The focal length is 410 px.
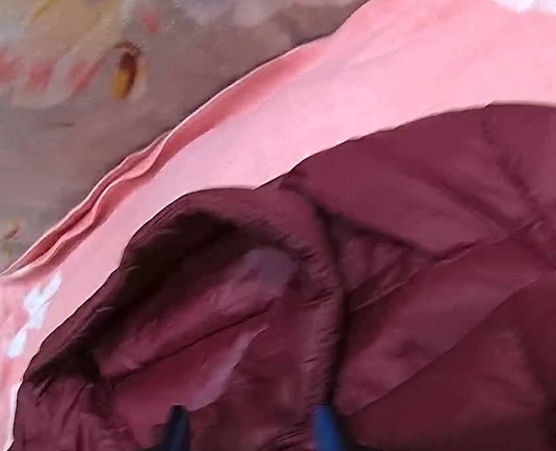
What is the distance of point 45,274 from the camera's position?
0.437 m

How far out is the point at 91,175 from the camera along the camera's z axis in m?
0.374

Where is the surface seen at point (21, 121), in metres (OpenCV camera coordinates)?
(-0.209, -0.099, 0.292)

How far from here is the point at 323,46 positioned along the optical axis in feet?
0.984

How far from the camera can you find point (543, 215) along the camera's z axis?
0.106 metres

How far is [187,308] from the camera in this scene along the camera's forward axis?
201 mm

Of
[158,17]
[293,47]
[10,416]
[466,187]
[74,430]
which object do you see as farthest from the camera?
[10,416]

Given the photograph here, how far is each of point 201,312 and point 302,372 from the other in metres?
0.084

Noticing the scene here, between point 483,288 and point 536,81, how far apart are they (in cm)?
12.1

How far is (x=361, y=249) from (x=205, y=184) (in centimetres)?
16.3

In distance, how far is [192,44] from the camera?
0.285 meters

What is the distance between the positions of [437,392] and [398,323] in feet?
0.088

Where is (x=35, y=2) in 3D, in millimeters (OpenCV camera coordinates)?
(-155, -161, 214)

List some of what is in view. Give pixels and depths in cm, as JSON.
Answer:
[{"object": "collar", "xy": [237, 295], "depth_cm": 18.5}]

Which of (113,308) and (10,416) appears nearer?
(113,308)

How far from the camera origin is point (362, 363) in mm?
119

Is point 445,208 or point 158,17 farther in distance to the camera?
point 158,17

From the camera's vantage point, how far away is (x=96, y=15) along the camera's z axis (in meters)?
0.239
